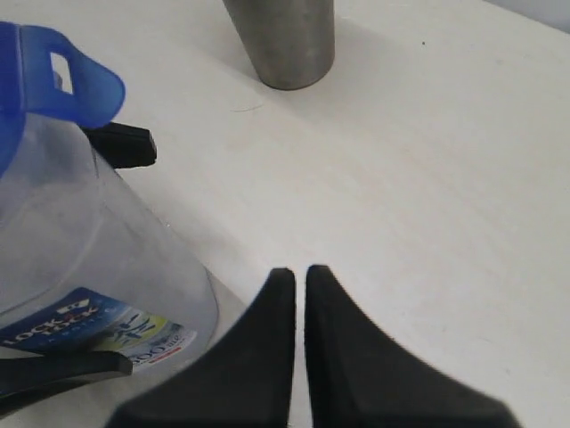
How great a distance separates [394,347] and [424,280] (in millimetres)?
168

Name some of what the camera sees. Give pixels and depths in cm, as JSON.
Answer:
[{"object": "steel cup", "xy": [283, 40], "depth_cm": 27.1}, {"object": "container", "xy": [90, 268], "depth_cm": 13.7}]

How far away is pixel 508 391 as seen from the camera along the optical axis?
7.97 inches

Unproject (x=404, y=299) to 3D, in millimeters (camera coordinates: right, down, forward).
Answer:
(63, 53, 230)

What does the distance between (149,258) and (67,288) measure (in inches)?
1.53

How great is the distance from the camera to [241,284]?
250 mm

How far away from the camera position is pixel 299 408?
0.215m

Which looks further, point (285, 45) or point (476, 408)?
point (285, 45)

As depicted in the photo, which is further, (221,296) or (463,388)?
(221,296)

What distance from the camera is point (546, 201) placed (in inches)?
9.53

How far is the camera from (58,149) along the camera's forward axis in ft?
0.395

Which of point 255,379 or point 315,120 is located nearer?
point 255,379

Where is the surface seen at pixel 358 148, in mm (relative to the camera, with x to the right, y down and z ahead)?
(47, -31, 280)

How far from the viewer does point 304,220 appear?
262mm

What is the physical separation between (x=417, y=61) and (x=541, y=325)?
185 mm

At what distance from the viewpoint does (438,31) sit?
1.039 feet

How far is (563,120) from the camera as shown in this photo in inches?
10.43

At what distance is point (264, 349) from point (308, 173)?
20.8cm
